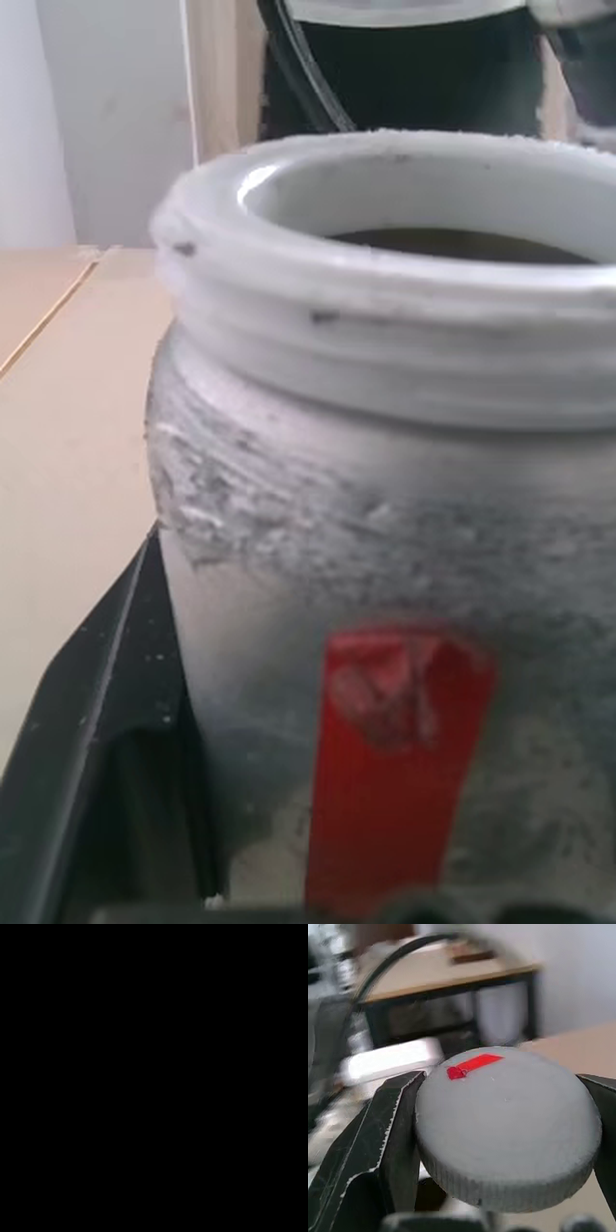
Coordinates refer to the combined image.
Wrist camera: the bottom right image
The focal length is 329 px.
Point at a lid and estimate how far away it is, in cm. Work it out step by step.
Location: (512, 1135)
Edge pixels: (415, 1099), (593, 1160)
Apparent span = √((593 - 415)² + (1160 - 1099)²) = 188 px
True span ≈ 4.6 cm
Distance = focal length · true span / apparent span = 329 · 4.6 / 188 = 8.0 cm
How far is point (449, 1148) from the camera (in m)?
0.073
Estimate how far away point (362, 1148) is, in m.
0.063
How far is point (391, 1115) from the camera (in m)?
0.071
